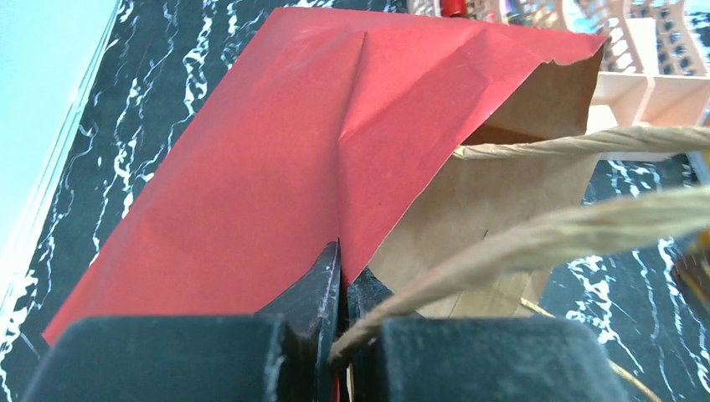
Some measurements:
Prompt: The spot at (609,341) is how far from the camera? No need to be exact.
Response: 38 cm.

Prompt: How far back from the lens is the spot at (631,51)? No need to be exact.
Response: 43 cm.

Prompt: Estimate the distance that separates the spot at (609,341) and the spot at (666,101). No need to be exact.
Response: 30 cm.

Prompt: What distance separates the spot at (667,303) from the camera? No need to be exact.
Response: 41 cm.

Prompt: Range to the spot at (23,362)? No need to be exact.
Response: 33 cm.

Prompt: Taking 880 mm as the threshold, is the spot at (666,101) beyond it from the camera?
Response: No.

